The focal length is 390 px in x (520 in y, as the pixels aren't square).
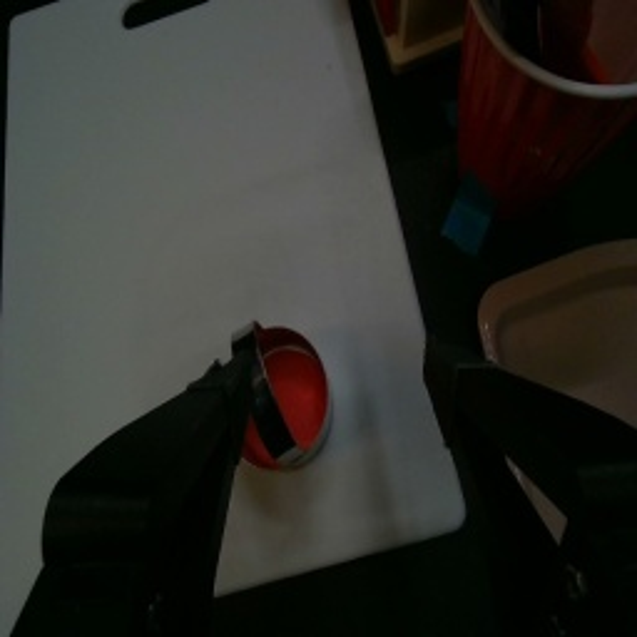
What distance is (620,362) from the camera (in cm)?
20.9

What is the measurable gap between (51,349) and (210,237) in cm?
11.3

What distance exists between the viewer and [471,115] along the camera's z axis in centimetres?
18.8

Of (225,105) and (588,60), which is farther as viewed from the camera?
(225,105)

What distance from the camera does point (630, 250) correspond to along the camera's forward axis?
0.21 meters

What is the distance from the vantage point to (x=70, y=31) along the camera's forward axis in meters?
0.30

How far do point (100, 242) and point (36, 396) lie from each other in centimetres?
8.2

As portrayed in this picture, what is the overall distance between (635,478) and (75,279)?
285 millimetres

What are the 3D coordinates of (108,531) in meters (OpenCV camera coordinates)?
(-0.038, 0.029, 0.070)

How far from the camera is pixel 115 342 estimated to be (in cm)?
24.0

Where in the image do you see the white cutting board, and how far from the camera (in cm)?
(175,225), 25.3 cm

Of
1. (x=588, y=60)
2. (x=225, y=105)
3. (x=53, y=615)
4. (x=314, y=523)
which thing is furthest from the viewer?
(x=225, y=105)

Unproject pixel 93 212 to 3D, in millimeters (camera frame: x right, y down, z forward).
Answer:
(-152, -54, 263)

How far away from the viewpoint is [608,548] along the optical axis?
0.225ft

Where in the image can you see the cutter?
[279, 404]

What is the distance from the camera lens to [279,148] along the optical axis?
258 mm

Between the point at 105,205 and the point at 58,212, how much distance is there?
0.114ft

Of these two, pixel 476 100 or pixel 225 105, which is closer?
pixel 476 100

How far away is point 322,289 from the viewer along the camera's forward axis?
233mm
